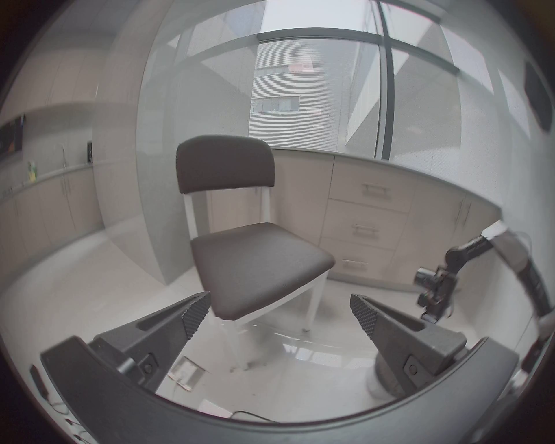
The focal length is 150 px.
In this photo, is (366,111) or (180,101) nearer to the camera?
(180,101)

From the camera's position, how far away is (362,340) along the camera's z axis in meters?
0.55

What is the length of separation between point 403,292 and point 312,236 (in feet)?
2.72

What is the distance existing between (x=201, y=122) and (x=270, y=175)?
625mm

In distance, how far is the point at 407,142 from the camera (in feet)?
2.83

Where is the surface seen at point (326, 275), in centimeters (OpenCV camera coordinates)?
(16.4, 17.9, 47.9)

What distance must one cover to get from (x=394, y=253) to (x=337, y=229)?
38.5 cm

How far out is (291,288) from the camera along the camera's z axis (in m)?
0.34

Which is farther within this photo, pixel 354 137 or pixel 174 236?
pixel 354 137

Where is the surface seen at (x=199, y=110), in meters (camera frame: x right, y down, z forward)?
(-0.477, -0.679, 0.714)

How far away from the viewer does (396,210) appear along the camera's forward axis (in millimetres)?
653

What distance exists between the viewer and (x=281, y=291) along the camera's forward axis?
1.058 ft

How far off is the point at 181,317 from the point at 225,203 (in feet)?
3.14

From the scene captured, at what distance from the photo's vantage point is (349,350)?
0.51 metres

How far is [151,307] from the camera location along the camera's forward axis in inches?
23.42

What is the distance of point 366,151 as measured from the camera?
103.2cm

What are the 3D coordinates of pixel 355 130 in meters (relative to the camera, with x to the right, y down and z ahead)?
(0.624, -0.743, 1.009)

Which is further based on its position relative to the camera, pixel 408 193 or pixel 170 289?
pixel 170 289

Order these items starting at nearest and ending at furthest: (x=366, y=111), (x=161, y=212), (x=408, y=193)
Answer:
1. (x=408, y=193)
2. (x=161, y=212)
3. (x=366, y=111)

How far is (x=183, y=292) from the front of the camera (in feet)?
2.44

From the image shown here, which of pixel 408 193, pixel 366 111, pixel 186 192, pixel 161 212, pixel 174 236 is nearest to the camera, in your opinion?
pixel 186 192

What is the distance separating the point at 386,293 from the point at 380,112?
135.7 cm

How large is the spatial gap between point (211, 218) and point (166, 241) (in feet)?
1.23
